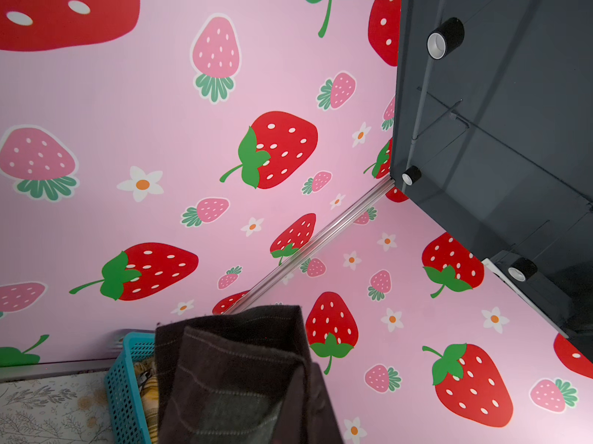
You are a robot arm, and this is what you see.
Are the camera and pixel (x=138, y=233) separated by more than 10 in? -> yes
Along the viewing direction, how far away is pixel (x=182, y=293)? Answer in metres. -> about 0.656 m
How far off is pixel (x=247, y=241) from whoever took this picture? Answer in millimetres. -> about 670 mm
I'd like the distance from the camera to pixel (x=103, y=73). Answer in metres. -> about 0.300 m
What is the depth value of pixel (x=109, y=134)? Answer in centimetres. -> about 34.0 cm
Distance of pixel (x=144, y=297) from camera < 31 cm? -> no
